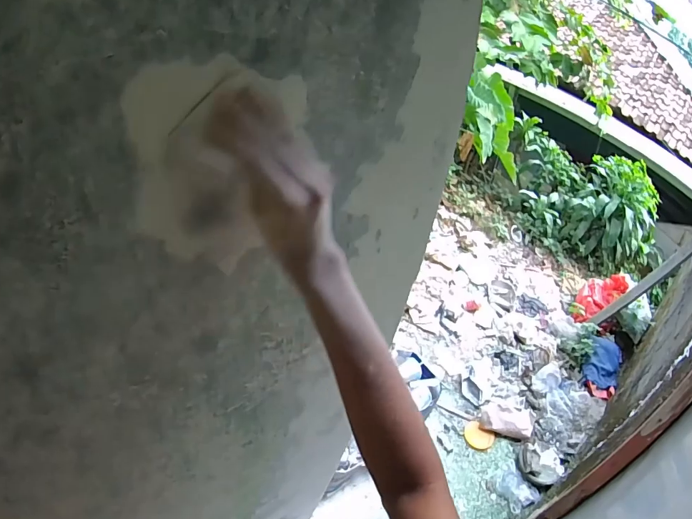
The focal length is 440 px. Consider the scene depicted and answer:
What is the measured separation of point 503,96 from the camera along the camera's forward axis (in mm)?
3768

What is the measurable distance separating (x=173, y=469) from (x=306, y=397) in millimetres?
243

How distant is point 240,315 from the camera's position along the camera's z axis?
0.475 meters

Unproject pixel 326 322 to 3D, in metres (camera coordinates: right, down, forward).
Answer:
(-0.017, 0.055, 0.383)

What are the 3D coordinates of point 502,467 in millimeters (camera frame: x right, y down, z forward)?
(773, 873, 1753)

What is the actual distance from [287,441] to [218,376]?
1.039 feet

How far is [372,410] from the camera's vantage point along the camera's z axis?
37.8 centimetres

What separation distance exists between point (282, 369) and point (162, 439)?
0.193 m

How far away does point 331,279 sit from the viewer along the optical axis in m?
0.384

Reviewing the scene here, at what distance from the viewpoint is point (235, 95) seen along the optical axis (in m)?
0.315

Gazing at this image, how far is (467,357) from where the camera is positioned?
2294 mm

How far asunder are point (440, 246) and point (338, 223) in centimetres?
272.2

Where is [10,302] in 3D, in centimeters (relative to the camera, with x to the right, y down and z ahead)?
(-26.4, 2.6, 27.5)

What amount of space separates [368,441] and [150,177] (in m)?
0.298

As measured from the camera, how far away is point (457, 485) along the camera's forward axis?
166.8 cm

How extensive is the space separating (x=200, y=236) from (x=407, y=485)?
0.290 meters

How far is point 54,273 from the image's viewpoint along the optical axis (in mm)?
292

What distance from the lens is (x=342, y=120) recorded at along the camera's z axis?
409 mm
